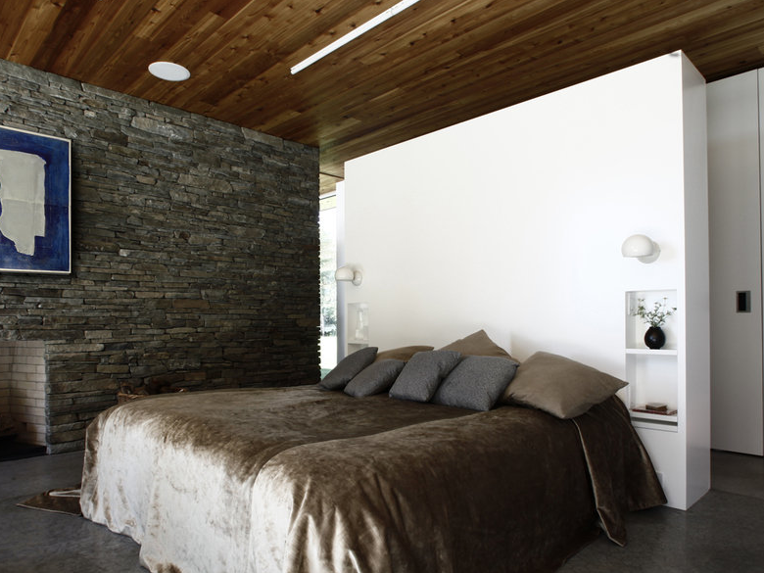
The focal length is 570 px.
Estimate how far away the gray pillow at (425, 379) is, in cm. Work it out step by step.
Edge pixels: (389, 395), (461, 355)
Real size ≈ 47.4 cm
Apparent size = √((461 − 389)² + (395 − 355)²) = 82 px
Depth = focal length × real size / apparent size = 570 × 47.4 / 82 = 329.5 cm
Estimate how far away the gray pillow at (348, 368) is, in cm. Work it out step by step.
Edge pixels: (325, 389), (372, 346)
Real size ≈ 41.2 cm
Apparent size = √((372 − 325)² + (389 − 346)²) = 64 px
Depth = focal length × real size / apparent size = 570 × 41.2 / 64 = 366.9 cm
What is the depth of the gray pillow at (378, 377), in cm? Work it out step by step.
Edge pixels: (353, 396), (402, 360)
Real size ≈ 36.6 cm
Apparent size = √((402 − 353)² + (396 − 360)²) = 61 px
Depth = focal length × real size / apparent size = 570 × 36.6 / 61 = 342.0 cm
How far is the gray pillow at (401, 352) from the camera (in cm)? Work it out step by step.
Edge pixels: (376, 356), (434, 348)
Real size ≈ 39.0 cm
Apparent size = √((434 − 376)² + (356 − 348)²) = 59 px
Depth = focal length × real size / apparent size = 570 × 39.0 / 59 = 376.8 cm
